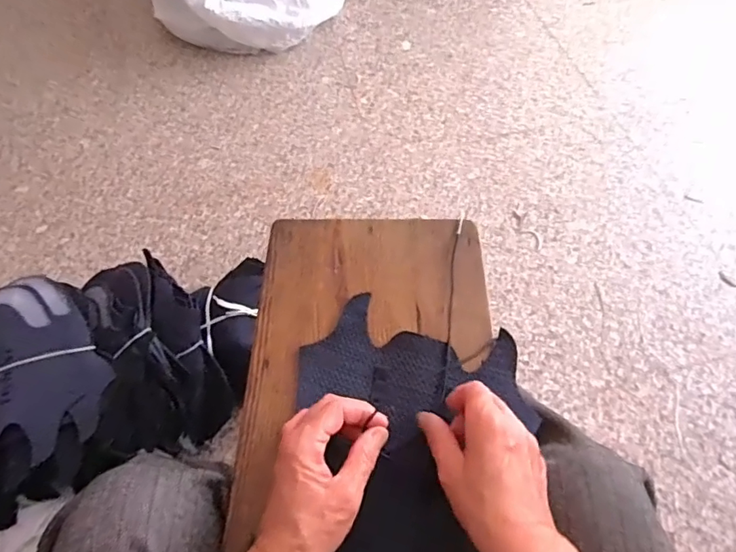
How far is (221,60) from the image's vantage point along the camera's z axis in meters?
1.27

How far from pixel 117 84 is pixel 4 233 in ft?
1.45

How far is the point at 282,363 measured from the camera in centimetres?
48.1

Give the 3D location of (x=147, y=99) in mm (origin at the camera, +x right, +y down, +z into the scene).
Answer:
(-542, -440, 1188)

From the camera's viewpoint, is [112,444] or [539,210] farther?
[539,210]

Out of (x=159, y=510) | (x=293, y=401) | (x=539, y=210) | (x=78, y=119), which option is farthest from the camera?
(x=78, y=119)

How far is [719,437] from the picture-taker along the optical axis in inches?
32.57

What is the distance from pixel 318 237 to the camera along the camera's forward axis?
0.54m

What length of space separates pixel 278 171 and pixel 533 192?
0.56m

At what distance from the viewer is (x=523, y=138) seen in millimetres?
1138

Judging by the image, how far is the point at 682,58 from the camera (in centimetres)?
124.6

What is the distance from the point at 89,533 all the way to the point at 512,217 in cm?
88.5

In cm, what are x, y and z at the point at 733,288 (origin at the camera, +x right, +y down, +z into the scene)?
(69.2, 1.7, 94.6)

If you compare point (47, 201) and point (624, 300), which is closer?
point (624, 300)

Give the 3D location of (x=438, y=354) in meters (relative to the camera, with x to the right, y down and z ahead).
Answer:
(0.066, 0.070, 0.477)

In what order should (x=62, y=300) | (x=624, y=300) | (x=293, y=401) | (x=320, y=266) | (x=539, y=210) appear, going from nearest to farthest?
(x=293, y=401), (x=320, y=266), (x=62, y=300), (x=624, y=300), (x=539, y=210)

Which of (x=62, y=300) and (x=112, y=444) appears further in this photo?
(x=62, y=300)

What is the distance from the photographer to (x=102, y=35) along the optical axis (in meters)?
1.29

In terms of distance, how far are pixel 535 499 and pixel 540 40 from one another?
4.220 ft

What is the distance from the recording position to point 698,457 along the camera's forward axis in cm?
81.5

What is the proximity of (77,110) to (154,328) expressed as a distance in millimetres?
776

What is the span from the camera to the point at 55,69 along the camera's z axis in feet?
3.99

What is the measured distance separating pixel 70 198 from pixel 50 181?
3.42 inches
